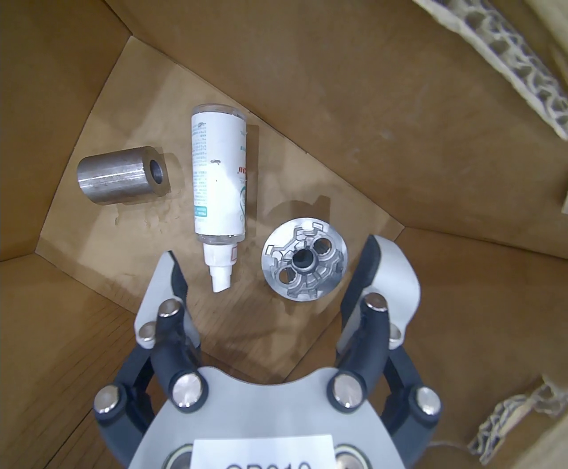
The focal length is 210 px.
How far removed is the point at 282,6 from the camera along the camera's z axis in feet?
0.201

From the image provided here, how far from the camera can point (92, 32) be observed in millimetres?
133

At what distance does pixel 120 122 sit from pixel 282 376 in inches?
11.41

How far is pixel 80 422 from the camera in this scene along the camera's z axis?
0.393 feet

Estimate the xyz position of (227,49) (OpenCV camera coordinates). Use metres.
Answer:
(-0.025, -0.098, 0.105)

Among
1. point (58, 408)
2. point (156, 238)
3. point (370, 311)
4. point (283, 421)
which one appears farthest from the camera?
point (156, 238)

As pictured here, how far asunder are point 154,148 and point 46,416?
0.194 m

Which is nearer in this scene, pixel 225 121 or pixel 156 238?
pixel 225 121

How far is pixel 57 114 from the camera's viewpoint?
148mm

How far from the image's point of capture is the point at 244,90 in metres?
0.143

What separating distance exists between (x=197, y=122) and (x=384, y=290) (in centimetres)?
15.2

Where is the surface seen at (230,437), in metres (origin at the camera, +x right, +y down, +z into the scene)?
(-0.011, 0.049, 0.051)

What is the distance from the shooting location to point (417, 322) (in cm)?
13.7

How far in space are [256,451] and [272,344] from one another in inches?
7.27

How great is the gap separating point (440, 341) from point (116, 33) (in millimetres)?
309

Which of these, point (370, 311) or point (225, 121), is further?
point (225, 121)

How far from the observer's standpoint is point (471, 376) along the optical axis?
9.3cm

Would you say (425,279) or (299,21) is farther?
(425,279)

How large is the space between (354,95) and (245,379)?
25.8 cm

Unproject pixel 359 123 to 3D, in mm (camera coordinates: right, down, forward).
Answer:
(39, -53, 97)

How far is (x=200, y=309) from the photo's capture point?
214mm

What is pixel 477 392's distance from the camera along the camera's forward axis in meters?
0.087

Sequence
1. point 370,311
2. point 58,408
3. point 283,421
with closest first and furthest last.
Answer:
point 283,421
point 370,311
point 58,408
